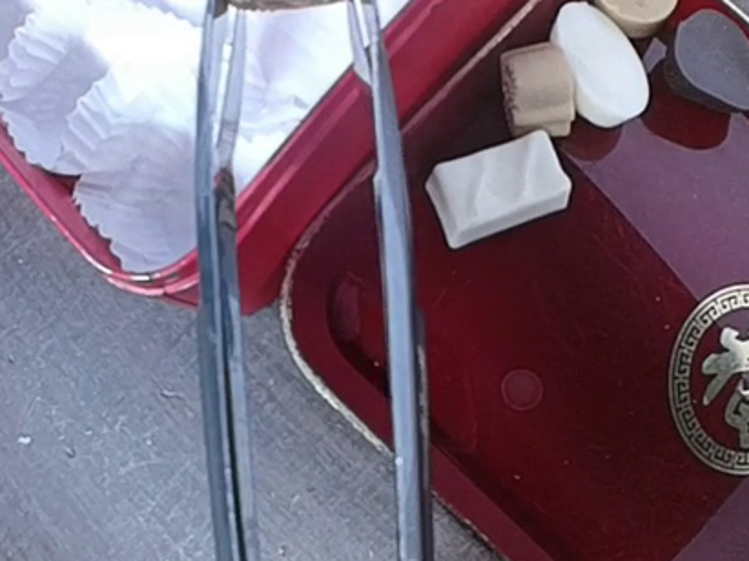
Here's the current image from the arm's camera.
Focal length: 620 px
**Cropping steadily from the right border, which object starts losing pixels first: the cream-white cube seen at [509, 184] or the gold emblem?**
the gold emblem

**If detections are sorted by top-left-origin y in descending order, which comes first, the cream-white cube seen at [509, 184] or the gold emblem?**
the gold emblem

**Viewing this photo upside down, on which side of the cream-white cube seen at [509, 184] does the gold emblem appear: right or left?**
left

**If the image is read out row by row starting from the top, is the cream-white cube seen at [509, 184] reached before the gold emblem?**
yes

